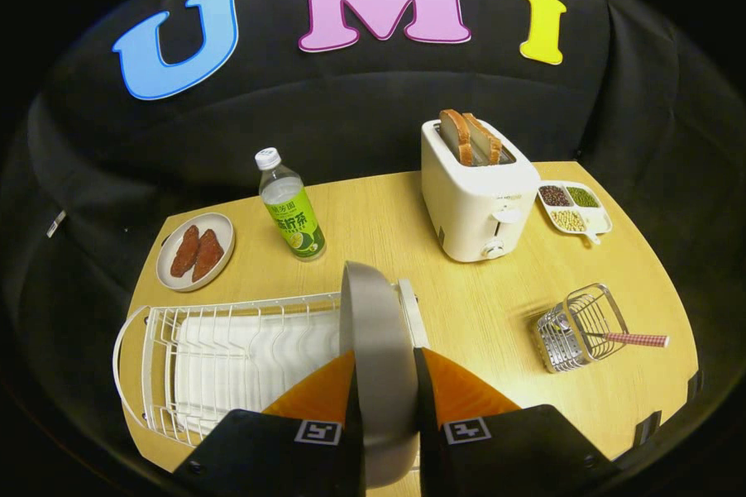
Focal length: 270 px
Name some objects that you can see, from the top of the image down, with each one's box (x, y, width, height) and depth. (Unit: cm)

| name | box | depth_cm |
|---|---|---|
| bread slice | [439, 109, 34, 57] | 31.6 |
| bread slice | [462, 112, 40, 53] | 32.6 |
| white toaster | [421, 119, 120, 143] | 31.8 |
| green labeled bottle | [255, 147, 70, 114] | 32.1 |
| white divided dish | [537, 180, 76, 64] | 43.5 |
| white round plate | [155, 213, 80, 79] | 47.3 |
| brown meat piece | [170, 225, 29, 52] | 42.4 |
| brown meat piece | [194, 229, 30, 52] | 42.9 |
| white dish rack | [113, 279, 315, 168] | 29.5 |

